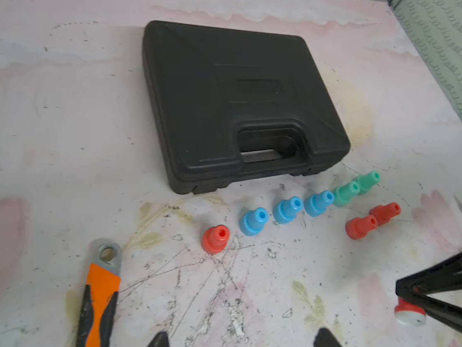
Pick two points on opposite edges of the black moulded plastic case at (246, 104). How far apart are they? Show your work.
Real size: about 18.5 cm
Edges: (233, 29), (259, 178)
Apparent size = sqrt((259 - 233)^2 + (178 - 29)^2) = 151 px
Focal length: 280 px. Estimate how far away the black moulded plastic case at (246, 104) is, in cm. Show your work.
Depth = focal length * real size / apparent size = 280 * 18.5 / 151 = 34.3 cm
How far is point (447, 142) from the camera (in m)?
0.57
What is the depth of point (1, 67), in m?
0.30
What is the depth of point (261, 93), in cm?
33.4
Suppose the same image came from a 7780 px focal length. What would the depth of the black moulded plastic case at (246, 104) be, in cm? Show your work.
Depth = focal length * real size / apparent size = 7780 * 18.5 / 151 = 953.2 cm
